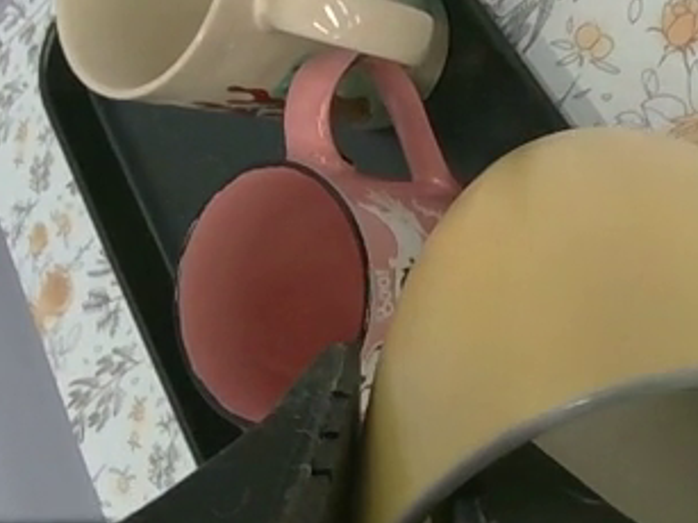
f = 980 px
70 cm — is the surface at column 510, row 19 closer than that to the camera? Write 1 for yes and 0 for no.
1
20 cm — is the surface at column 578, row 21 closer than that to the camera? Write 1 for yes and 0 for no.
0
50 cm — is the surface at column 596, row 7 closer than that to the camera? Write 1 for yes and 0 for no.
1
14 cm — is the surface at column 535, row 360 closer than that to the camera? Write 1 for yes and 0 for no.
1
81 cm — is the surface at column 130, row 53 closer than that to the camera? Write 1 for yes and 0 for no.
1
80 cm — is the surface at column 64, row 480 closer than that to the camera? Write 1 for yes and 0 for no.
1
